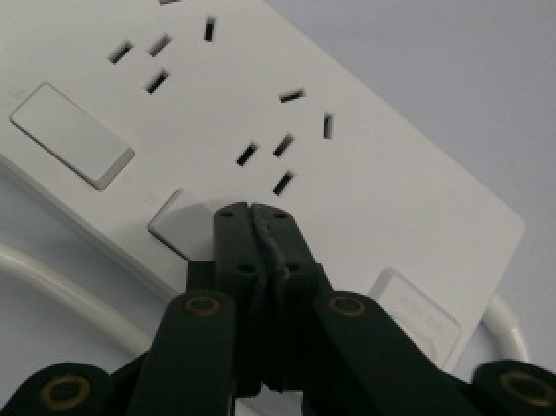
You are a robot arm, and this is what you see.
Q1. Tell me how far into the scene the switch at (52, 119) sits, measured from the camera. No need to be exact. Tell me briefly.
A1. 11cm from the camera.

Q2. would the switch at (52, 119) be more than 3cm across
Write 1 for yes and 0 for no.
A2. 0

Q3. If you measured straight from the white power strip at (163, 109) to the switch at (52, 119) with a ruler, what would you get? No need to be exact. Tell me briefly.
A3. Looks like 3cm.

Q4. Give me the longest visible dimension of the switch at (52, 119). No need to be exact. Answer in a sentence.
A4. It comes to about 3cm.

